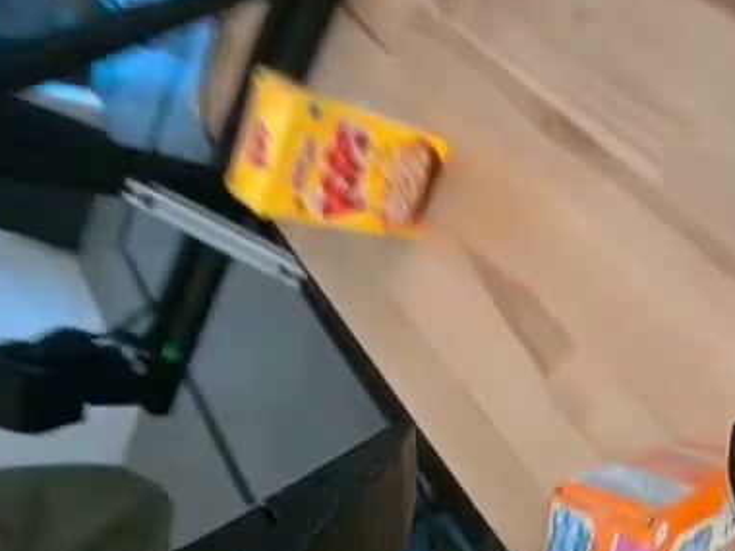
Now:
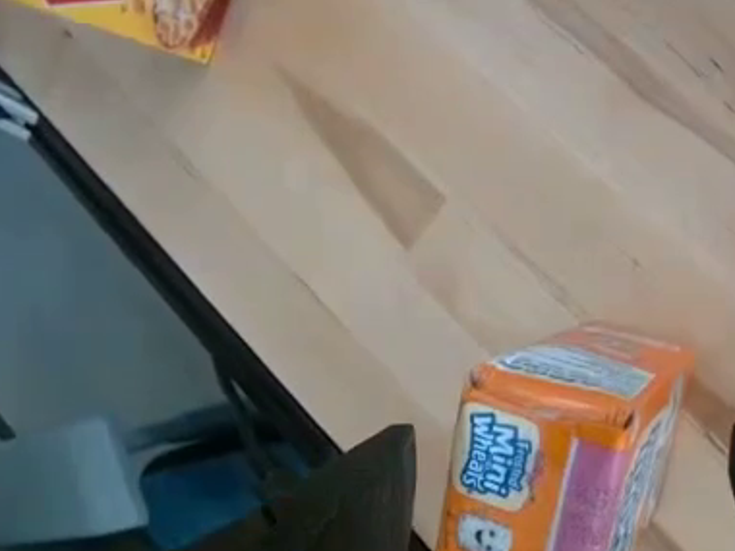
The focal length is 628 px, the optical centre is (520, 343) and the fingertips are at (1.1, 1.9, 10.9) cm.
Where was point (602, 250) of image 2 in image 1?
[693, 384]
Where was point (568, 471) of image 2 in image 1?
out of view
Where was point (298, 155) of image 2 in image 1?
[474, 308]
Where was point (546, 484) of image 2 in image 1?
out of view
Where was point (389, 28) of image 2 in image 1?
[540, 220]
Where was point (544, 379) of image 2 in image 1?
[600, 491]
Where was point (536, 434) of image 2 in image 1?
[593, 527]
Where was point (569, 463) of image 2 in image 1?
[613, 549]
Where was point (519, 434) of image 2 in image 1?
[583, 526]
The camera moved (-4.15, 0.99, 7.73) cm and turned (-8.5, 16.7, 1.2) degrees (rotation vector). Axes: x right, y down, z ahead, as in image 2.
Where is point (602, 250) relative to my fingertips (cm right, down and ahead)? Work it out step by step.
Same point in image 1: (693, 384)
Lens distortion: small
Corrected for the turn = (693, 384) rotated by (8.5, -16.7, -1.2) degrees = (505, 289)
Parallax in x = 505 - 602 = -97 px
Pixels from centre = 505 - 520 = -15 px
Depth = (focal length * move right - pixels from centre * move ahead) / parallax = (628 * (-4.15) - (-15) * 7.73) / (-97) = (-2606.2 - (-115.95)) / (-97) = -2490.25 / (-97) = 25.7 cm
Right of the camera = (x - centre x) * depth / focal length = (602 - 520) * 25.7 / 628 = 3.4 cm
Down from the camera = (y - centre y) * depth / focal length = (250 - 343) * 25.7 / 628 = -3.8 cm
Offset = (right, down, depth) - fingertips = (3.4, -3.8, 25.7) - (1.1, 1.9, 10.9) = (2.3, -5.7, 14.8) cm
Between the fingers? no
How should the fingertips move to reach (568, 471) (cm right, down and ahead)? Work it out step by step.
Same point in image 1: out of view, so can't triangulate
Depth: about 14.0 cm
Right of the camera = (x - centre x) * depth / focal length = (568 - 520) * 14.0 / 628 = 1.1 cm
Down from the camera = (y - centre y) * depth / focal length = (471 - 343) * 14.0 / 628 = 2.9 cm
Offset = (right, down, depth) - fingertips = (1.1, 2.9, 14.0) - (1.1, 1.9, 10.9) = (0.0, 1.0, 3.1) cm
Between the fingers? no
